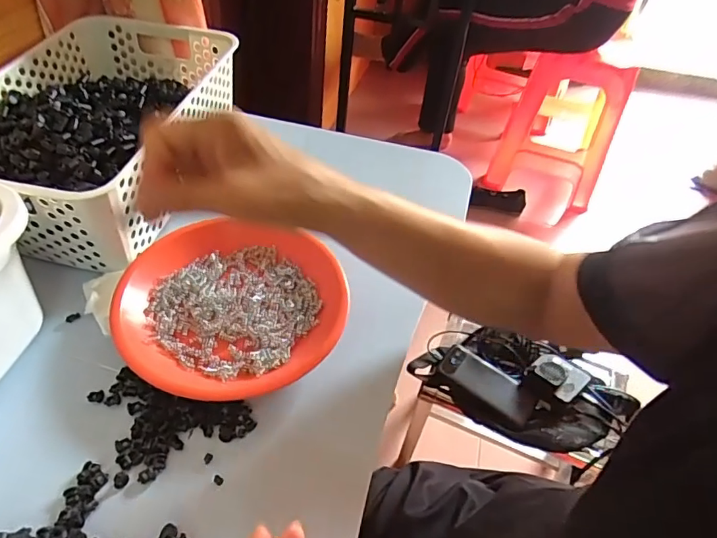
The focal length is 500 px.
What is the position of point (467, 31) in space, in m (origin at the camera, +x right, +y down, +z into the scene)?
(0.294, -0.657, 1.392)

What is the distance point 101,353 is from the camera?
39.1 centimetres

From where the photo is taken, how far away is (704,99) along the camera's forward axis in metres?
1.96

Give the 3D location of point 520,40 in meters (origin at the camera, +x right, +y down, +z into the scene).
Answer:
(0.449, -0.644, 1.433)

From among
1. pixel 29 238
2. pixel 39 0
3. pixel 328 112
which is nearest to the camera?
pixel 29 238

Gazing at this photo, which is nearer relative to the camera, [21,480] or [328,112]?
[21,480]

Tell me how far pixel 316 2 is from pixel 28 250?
135.5 centimetres

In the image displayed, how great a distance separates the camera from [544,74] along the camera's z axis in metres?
1.38

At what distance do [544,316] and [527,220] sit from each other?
4.172 ft

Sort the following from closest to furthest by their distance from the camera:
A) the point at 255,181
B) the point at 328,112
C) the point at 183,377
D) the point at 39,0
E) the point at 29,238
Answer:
the point at 255,181, the point at 183,377, the point at 29,238, the point at 39,0, the point at 328,112

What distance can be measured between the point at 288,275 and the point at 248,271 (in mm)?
39

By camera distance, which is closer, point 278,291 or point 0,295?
point 0,295

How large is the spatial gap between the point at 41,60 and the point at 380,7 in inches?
43.22

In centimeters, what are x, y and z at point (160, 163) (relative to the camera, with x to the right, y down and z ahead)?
(-11.3, -6.0, 27.0)

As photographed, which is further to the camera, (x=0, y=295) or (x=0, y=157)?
(x=0, y=157)

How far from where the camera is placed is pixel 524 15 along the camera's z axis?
1.32 m

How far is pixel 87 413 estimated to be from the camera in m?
0.36

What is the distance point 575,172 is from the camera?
154.4 cm

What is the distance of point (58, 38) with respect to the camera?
1.729ft

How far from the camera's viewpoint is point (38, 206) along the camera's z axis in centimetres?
37.9

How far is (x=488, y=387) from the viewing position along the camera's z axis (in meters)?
0.82

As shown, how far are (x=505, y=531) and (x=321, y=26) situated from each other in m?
1.57

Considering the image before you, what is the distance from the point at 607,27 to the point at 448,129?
54.2 cm
